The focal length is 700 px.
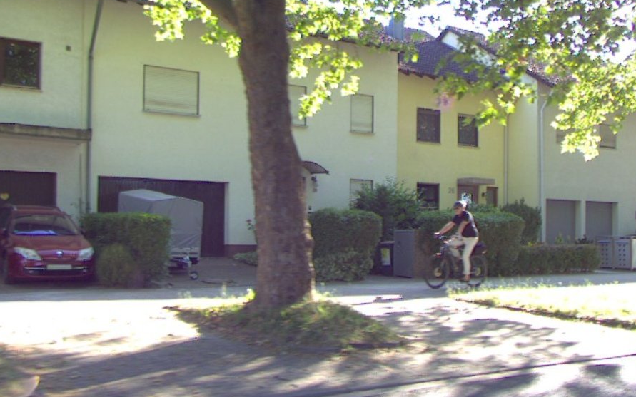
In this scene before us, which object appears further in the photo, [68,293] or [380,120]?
[380,120]

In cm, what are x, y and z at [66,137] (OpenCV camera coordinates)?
(-663, -154, 1814)

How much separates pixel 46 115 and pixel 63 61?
4.72ft

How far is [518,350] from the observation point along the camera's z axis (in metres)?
7.96

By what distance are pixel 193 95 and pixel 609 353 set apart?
14.8 m

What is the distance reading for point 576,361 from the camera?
24.7 ft

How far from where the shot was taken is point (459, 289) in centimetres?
1375

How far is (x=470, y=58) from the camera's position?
1204 centimetres

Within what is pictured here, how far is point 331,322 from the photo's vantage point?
25.9 ft

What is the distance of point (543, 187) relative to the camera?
2863 centimetres

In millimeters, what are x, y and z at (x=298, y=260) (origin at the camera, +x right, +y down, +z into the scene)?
(-247, 737, 8664)

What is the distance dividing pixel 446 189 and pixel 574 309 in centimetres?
1643

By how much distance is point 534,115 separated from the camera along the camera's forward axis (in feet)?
93.4

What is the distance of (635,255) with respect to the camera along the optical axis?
2371 centimetres

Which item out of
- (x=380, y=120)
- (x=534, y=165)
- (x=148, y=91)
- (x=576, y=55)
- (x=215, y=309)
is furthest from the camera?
(x=534, y=165)

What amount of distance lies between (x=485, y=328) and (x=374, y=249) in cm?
1021

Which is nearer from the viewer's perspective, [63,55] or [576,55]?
[576,55]

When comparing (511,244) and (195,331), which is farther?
(511,244)

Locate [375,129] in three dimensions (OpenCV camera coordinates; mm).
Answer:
(1926, -2254, 24164)

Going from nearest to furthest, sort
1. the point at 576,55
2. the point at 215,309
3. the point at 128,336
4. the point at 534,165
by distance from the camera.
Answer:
the point at 128,336
the point at 215,309
the point at 576,55
the point at 534,165

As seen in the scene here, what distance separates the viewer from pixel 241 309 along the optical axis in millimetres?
8654

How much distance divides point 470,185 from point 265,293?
21064 mm

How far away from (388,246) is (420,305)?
24.9ft
